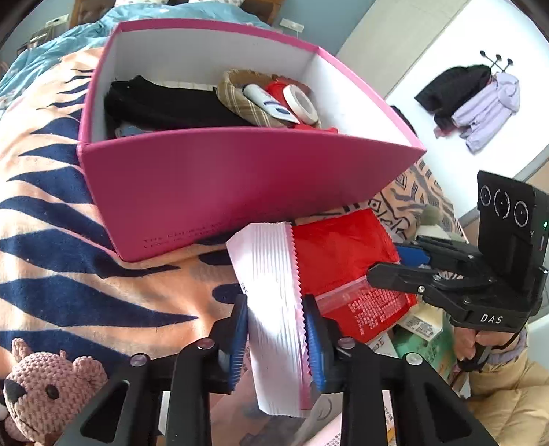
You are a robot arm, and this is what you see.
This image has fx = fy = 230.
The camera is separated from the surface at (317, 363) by 69 mm.
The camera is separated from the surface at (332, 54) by 1902 mm.
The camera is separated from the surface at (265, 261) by 113 mm.
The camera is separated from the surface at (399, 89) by 1434 mm.
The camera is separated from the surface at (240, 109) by 220 mm.
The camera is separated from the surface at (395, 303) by 140 mm.
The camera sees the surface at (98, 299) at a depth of 107 mm.
